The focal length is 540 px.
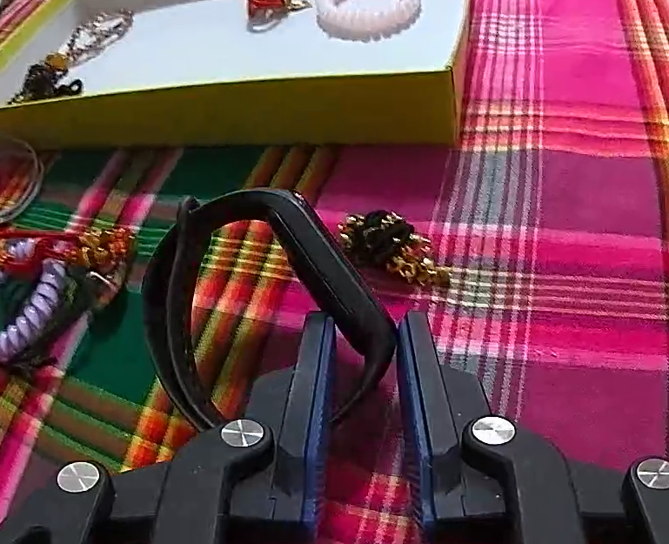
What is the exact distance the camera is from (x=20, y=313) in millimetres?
182

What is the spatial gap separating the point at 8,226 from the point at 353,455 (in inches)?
7.44

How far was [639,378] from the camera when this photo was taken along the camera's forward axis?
0.122 meters

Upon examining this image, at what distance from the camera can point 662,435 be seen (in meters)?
0.112

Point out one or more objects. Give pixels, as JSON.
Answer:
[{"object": "lilac coil tie", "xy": [17, 308]}, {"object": "black band", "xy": [226, 299]}]

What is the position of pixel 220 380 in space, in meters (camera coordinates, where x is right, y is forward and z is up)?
(-0.033, 0.151, -0.032)

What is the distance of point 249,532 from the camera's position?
0.069 meters

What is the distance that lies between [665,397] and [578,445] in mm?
26

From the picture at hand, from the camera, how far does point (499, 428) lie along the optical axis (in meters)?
0.079

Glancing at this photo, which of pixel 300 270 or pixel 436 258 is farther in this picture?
pixel 436 258

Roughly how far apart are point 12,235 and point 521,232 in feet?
0.641

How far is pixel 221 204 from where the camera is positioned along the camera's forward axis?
0.135 m

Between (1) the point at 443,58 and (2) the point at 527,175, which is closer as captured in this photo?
(2) the point at 527,175

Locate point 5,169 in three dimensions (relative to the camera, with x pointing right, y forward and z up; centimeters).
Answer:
(-17.6, 24.3, 4.8)

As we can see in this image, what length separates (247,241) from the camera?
6.99 inches

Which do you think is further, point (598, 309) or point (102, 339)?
point (102, 339)

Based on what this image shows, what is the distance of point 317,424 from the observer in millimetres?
86

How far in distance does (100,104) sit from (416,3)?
15.0cm
